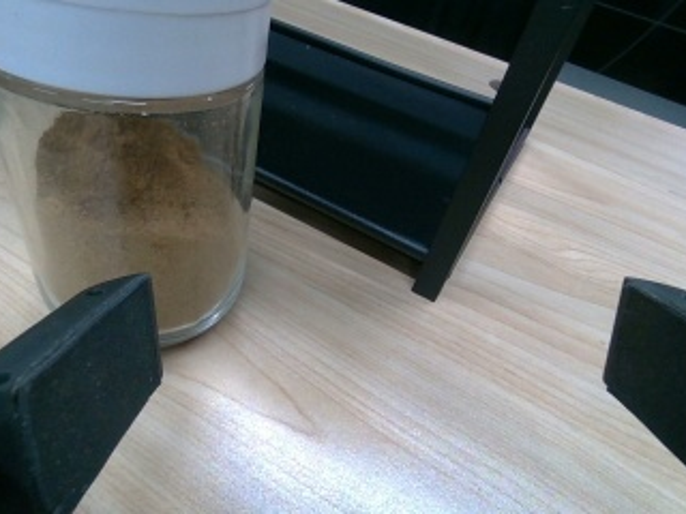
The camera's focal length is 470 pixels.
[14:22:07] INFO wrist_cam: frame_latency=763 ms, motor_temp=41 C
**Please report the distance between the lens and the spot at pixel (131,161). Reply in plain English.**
Looks like 6.3 cm.

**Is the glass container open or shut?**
It is shut, with its top on.

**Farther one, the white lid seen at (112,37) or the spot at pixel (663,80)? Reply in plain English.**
The spot at pixel (663,80) is more distant.

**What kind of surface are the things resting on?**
They are on a light surface with a wood-grain pattern.

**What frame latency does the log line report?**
763 ms

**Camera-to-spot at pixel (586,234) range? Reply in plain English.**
Around 17.8 cm.

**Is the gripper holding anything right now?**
No, its jaws are apart with nothing held between them.

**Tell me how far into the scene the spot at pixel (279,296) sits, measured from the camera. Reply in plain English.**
Somewhere near 11.7 cm.

